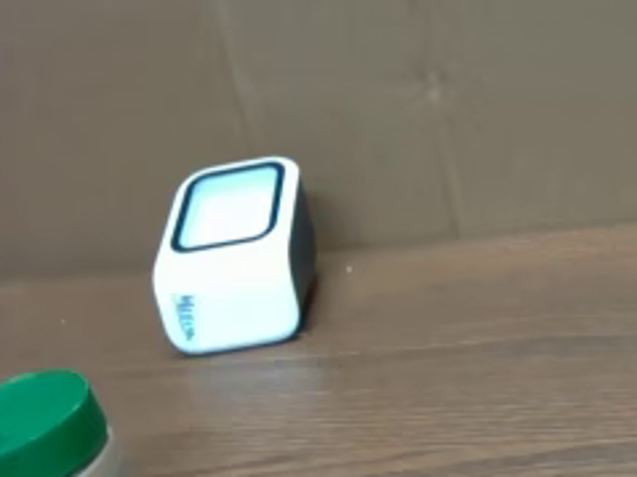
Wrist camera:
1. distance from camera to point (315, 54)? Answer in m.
0.642 metres
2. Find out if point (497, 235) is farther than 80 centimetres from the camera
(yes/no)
no
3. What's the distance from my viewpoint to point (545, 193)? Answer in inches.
24.6 inches
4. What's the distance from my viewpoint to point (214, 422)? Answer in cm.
50.7 centimetres
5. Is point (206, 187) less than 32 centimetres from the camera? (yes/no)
no
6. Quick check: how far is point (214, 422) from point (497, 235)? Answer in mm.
262 millimetres
